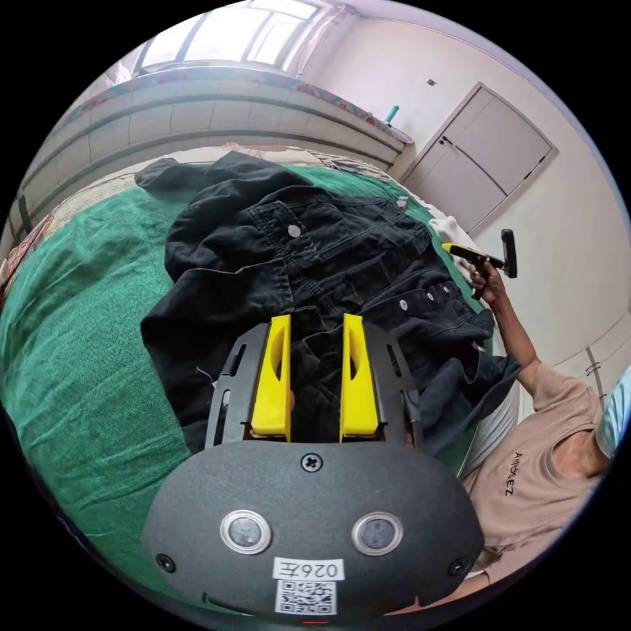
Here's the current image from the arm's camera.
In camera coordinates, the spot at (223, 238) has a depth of 6.6 inches.
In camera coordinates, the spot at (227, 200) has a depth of 7.1 inches.
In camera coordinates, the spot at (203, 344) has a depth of 5.2 inches.
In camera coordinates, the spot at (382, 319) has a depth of 9.3 inches.
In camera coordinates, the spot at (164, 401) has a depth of 4.2 inches.
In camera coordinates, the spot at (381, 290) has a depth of 10.1 inches.
